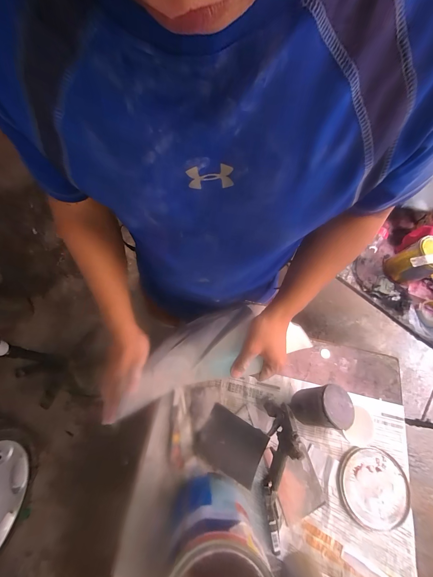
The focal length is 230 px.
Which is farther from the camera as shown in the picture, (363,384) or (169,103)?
(363,384)

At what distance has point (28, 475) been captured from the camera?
1.040 metres

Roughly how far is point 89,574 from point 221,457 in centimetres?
111.2

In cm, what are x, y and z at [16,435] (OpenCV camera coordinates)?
(-89.5, 66.1, 103.2)

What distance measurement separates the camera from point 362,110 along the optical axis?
0.169 m

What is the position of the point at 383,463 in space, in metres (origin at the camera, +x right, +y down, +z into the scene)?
(0.381, 0.402, 0.527)

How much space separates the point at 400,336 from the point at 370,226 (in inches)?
56.64

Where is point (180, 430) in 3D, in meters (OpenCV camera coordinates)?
(-0.081, 0.325, 0.526)

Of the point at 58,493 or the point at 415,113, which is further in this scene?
the point at 58,493

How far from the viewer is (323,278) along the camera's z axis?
0.374 meters

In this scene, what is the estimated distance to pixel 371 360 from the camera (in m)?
0.620

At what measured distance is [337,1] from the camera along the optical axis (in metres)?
0.131

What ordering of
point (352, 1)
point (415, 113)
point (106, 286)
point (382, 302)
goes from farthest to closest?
1. point (382, 302)
2. point (106, 286)
3. point (415, 113)
4. point (352, 1)

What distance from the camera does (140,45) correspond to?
5.95 inches

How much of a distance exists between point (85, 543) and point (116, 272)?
1.353m

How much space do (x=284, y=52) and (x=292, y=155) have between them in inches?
2.44

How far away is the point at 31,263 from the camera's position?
56.65 inches

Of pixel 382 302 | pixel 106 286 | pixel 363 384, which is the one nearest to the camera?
pixel 106 286

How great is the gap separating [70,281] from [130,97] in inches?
61.86

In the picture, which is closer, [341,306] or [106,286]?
[106,286]

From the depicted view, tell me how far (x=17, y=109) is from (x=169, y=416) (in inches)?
22.76

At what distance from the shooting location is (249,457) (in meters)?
0.510

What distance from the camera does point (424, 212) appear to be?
806mm
